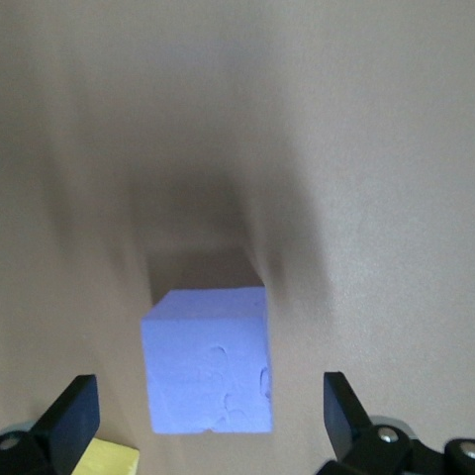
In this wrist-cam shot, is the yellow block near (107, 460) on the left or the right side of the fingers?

left

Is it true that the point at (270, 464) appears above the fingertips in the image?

no

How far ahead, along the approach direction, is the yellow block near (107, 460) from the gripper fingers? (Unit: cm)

about 5.8 centimetres

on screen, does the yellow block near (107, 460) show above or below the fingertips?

below

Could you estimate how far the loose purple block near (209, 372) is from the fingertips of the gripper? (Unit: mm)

about 9 millimetres

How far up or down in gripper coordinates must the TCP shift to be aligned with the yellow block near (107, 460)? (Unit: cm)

down: 8.2 centimetres

